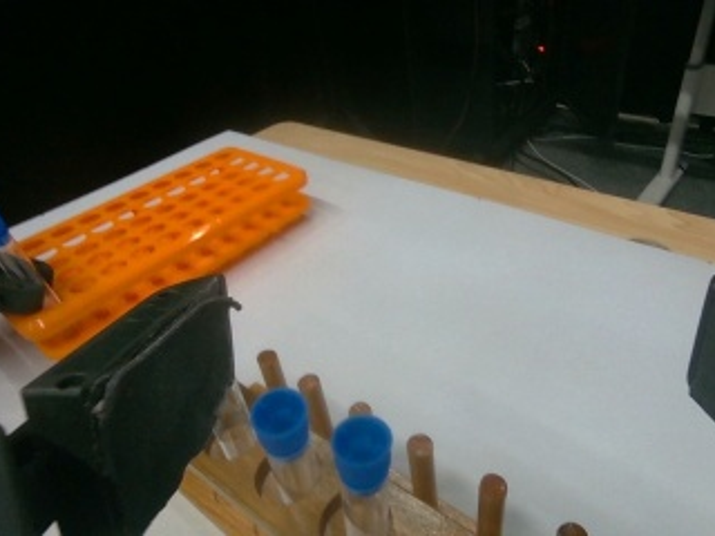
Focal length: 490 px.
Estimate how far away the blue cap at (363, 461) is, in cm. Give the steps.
Actual size ≈ 2.1 cm
Edges: (363, 416), (363, 494)
Apparent size = 494 - 416 = 78 px
Depth = focal length × actual size / apparent size = 490 × 2.1 / 78 = 13.2 cm
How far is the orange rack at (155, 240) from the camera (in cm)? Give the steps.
Actual size ≈ 24.0 cm
Edges: (8, 318), (285, 164)
Apparent size = √((285 - 8)² + (318 - 164)²) = 317 px
Depth = focal length × actual size / apparent size = 490 × 24.0 / 317 = 37.1 cm
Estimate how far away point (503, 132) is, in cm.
182.4
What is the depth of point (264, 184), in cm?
43.2
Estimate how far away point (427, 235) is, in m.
0.427
